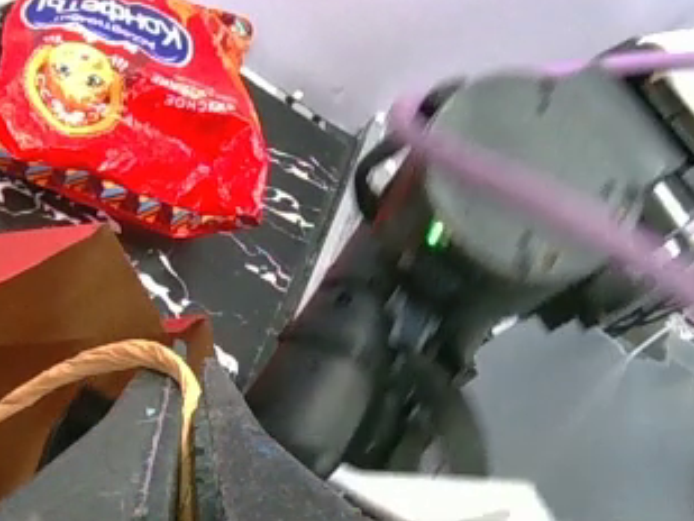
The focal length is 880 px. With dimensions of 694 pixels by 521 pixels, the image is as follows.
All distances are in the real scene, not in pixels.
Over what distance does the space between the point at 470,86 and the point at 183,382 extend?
13.4cm

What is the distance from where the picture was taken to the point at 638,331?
34.05 inches

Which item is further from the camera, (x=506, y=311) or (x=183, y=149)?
(x=183, y=149)

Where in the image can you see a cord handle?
(57, 382)

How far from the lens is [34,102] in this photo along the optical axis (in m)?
0.529

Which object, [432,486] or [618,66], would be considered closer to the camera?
[432,486]

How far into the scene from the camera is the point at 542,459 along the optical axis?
0.723m

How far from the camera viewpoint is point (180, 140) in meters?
0.591

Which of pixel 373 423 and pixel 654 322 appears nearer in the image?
pixel 373 423

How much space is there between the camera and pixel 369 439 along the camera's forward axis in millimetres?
269

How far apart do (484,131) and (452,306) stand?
5.2 centimetres

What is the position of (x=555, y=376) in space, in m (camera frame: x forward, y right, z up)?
(0.784, 0.173, -0.098)

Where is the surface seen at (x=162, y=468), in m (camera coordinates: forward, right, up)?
(0.093, -0.020, -0.023)

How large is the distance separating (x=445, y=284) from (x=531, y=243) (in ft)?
0.097

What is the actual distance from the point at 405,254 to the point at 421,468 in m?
0.071

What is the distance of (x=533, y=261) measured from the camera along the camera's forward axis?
0.222 meters

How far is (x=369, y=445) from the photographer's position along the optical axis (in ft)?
0.883

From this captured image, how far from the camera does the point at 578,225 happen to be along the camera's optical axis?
0.739 ft
